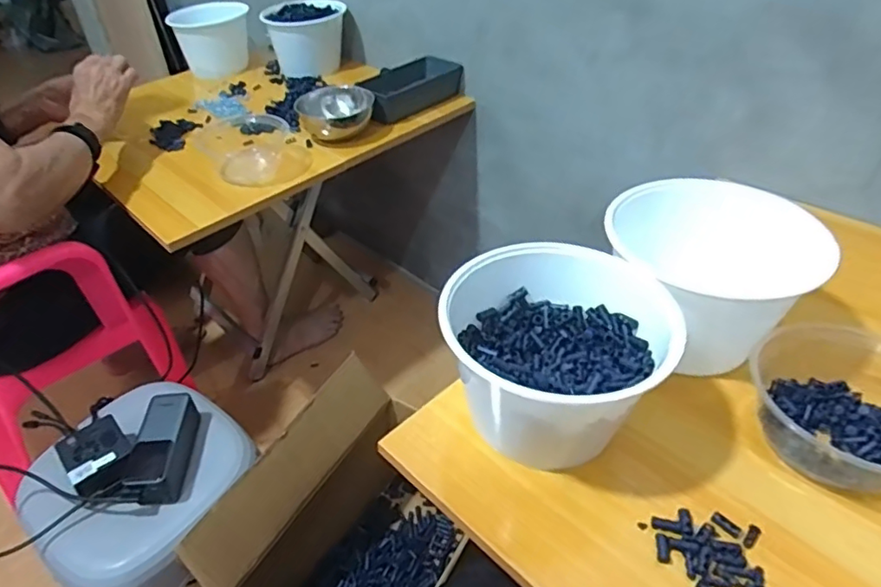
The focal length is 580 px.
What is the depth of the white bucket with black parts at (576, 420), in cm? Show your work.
Edge pixels: (442, 336), (687, 336)
Physical size: about 19.9 cm
Apparent size = 687 - 442 = 245 px
Depth = focal length * physical size / apparent size = 580 * 19.9 / 245 = 47.1 cm
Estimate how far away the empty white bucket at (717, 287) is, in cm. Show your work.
Edge pixels: (614, 253), (841, 253)
Physical size: about 20.2 cm
Apparent size = 841 - 614 = 227 px
Depth = focal length * physical size / apparent size = 580 * 20.2 / 227 = 51.6 cm
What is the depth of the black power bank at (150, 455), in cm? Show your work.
Edge pixels: (187, 393), (142, 505)
Physical size: about 15.0 cm
Apparent size = sqrt((187 - 142)^2 + (505 - 393)^2) = 121 px
Depth = focal length * physical size / apparent size = 580 * 15.0 / 121 = 71.9 cm
